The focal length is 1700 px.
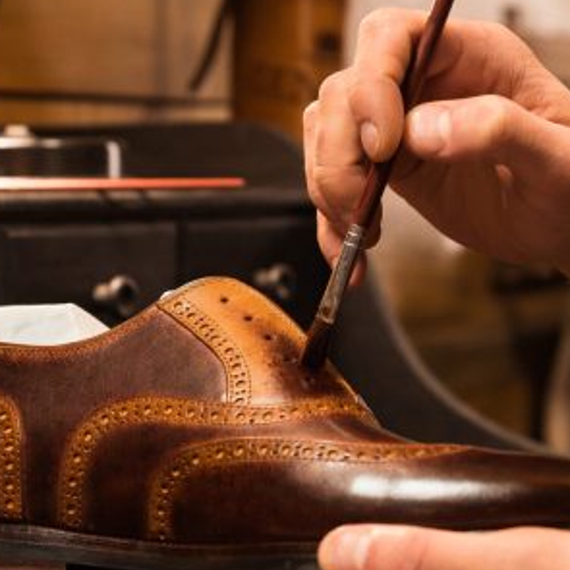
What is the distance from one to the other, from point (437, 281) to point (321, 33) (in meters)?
0.70

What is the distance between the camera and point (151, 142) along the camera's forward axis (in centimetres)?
164

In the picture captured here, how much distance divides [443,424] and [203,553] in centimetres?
67

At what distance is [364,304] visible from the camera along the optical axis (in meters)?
1.48

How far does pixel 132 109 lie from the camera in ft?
6.27

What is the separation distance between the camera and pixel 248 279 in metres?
1.32

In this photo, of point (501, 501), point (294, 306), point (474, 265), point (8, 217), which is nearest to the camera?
point (501, 501)

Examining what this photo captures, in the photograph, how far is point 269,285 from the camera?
133cm

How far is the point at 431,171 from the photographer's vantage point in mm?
1038

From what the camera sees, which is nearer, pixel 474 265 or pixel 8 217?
pixel 8 217

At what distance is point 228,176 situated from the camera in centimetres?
160

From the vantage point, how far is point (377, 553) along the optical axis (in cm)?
69

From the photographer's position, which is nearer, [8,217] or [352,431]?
[352,431]

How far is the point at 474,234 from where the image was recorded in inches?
40.6

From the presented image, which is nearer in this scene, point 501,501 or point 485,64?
point 501,501

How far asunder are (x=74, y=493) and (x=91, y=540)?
2cm

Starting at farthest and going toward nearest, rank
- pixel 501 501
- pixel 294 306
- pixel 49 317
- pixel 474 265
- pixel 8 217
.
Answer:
1. pixel 474 265
2. pixel 294 306
3. pixel 8 217
4. pixel 49 317
5. pixel 501 501

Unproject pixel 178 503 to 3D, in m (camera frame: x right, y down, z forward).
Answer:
(-0.05, 0.10, 0.77)

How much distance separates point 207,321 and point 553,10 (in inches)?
77.7

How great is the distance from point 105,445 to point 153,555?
58mm

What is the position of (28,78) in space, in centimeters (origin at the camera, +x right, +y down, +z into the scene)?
(-27, -21, 175)

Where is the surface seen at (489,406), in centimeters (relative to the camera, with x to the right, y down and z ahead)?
(30, 18, 255)

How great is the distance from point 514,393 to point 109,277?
1.51 m
